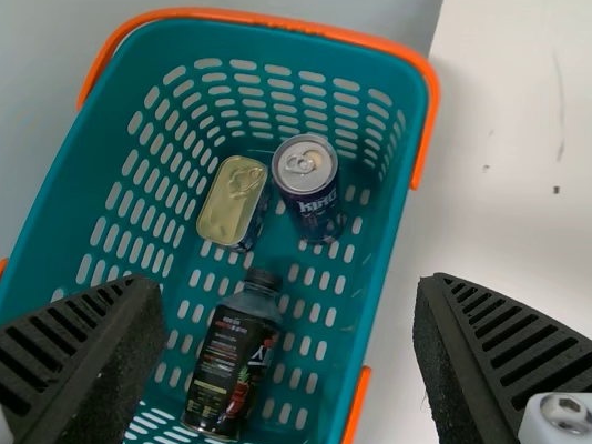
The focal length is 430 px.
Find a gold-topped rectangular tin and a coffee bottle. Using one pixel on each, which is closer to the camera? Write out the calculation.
Gold-topped rectangular tin: at (232, 203), depth ≈ 46.7 cm
Coffee bottle: at (231, 370), depth ≈ 40.1 cm
Compare the depths: 40.1 < 46.7
Answer: coffee bottle
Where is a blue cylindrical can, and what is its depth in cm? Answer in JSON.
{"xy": [308, 191], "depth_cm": 35.3}
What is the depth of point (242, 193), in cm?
46.9
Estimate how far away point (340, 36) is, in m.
0.355
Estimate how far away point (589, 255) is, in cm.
33.2
